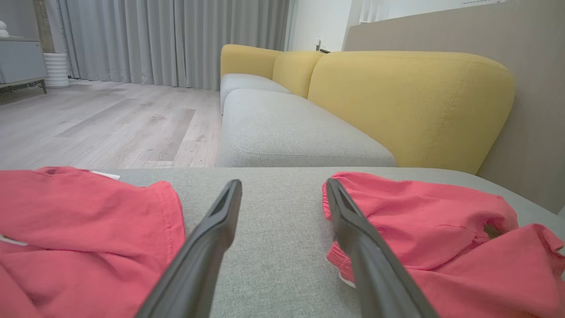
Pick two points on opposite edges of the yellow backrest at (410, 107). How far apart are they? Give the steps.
Physical span ≈ 108.8 cm
Endpoints: (308, 97), (507, 117)
Span in the image = √((507 - 308)² + (117 - 97)²) = 200 px
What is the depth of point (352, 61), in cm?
111.6
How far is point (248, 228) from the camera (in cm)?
24.9
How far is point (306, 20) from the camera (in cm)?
243.1
